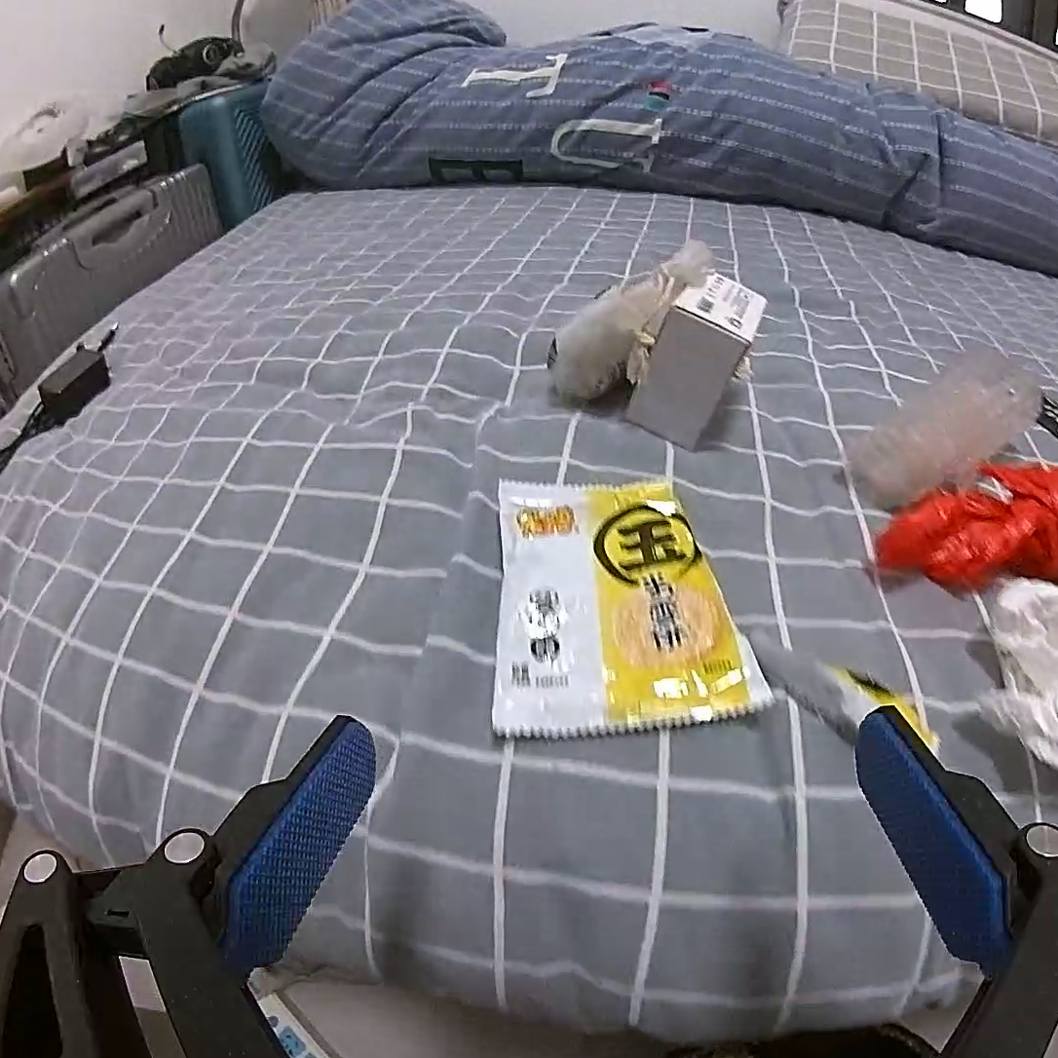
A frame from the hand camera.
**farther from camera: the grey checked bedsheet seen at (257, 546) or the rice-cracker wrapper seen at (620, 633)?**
the grey checked bedsheet

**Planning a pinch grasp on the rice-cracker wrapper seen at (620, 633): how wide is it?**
8.1 centimetres

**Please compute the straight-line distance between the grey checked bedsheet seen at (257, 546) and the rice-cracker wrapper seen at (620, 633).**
17.3 centimetres

